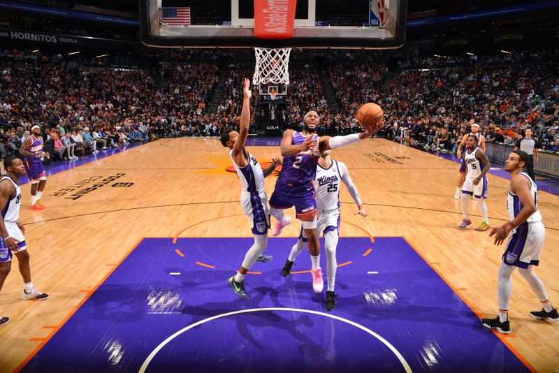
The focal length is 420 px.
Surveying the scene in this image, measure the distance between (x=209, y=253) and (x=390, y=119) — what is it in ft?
72.7

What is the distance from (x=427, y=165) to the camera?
15.3 meters

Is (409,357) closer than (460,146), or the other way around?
(409,357)

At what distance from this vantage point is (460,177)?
9008 millimetres

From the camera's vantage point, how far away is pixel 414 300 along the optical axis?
4.84 m

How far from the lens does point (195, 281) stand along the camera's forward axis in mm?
5367

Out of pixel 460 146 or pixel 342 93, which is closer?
pixel 460 146

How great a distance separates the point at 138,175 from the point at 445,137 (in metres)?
13.4

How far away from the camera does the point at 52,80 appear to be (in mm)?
26031

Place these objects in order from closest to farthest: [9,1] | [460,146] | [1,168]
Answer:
[460,146] → [1,168] → [9,1]

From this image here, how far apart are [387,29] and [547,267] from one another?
5.34 m

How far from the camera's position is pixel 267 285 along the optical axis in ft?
17.2

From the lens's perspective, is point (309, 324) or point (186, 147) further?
point (186, 147)

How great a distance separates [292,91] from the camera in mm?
30422

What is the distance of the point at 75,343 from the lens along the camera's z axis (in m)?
3.96

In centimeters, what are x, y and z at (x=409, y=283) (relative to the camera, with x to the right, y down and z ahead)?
(164, 123, 532)

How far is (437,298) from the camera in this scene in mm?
4887

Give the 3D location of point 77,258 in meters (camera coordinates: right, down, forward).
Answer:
(-2.97, 1.05, 6.18)

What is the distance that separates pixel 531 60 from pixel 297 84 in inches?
593

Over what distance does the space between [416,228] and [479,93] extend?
2118cm

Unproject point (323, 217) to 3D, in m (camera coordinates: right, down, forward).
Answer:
(0.51, 0.37, 4.94)

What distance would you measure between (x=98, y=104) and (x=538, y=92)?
25165 millimetres

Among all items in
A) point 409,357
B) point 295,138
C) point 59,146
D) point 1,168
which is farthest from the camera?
point 59,146
